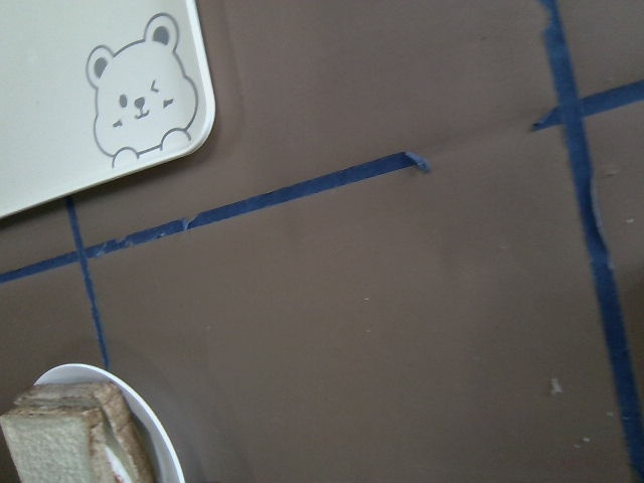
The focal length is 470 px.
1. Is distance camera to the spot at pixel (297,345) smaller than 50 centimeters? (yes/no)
yes
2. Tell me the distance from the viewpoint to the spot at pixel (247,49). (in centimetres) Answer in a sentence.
The image puts the spot at pixel (247,49) at a depth of 32.6 centimeters.
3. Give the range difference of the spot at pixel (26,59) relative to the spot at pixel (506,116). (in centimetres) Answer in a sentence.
The difference in camera distance, the spot at pixel (26,59) minus the spot at pixel (506,116), is 16.6 centimeters.
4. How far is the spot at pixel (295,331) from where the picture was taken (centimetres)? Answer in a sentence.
From the viewpoint of this photo, the spot at pixel (295,331) is 33.2 centimeters away.
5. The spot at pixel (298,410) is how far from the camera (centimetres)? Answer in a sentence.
The spot at pixel (298,410) sits 33.7 centimeters from the camera.
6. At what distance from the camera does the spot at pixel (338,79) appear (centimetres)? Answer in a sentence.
The estimated depth of the spot at pixel (338,79) from the camera is 30.0 centimeters.
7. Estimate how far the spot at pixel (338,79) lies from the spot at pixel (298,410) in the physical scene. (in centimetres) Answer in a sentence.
distance from the spot at pixel (298,410) to the spot at pixel (338,79) is roughly 23.1 centimeters
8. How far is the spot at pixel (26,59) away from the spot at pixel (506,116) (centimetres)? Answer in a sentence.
The actual distance between the spot at pixel (26,59) and the spot at pixel (506,116) is close to 42.1 centimeters.
